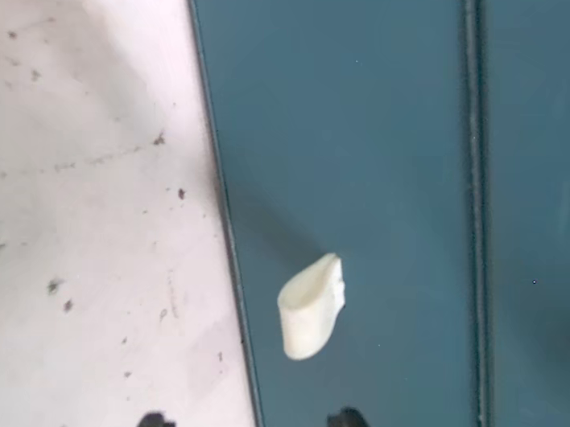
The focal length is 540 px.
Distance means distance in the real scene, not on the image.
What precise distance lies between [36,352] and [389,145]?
0.287 feet

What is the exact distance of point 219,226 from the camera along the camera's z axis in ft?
0.535

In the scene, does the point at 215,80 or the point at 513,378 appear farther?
the point at 215,80

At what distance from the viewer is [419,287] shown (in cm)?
12.6

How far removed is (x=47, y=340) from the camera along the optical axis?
0.121m

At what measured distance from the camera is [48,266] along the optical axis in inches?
4.66

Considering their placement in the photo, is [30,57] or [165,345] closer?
[30,57]

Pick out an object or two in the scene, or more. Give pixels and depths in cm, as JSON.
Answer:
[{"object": "drawer", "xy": [333, 86], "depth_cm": 12.0}]

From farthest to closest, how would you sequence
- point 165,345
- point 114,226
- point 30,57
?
1. point 165,345
2. point 114,226
3. point 30,57

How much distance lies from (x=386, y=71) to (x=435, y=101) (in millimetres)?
12

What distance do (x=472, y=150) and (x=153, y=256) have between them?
0.273 feet

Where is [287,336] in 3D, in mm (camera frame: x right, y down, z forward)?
(0, 26, 132)

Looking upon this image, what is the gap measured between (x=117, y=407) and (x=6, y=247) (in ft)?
0.173

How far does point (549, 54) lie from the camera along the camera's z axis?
0.091 m

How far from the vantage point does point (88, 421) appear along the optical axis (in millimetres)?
134

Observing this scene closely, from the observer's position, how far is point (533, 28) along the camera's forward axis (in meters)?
0.091

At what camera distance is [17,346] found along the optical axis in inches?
4.55

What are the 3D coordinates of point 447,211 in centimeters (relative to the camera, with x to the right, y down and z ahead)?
(3.3, -0.1, 11.4)
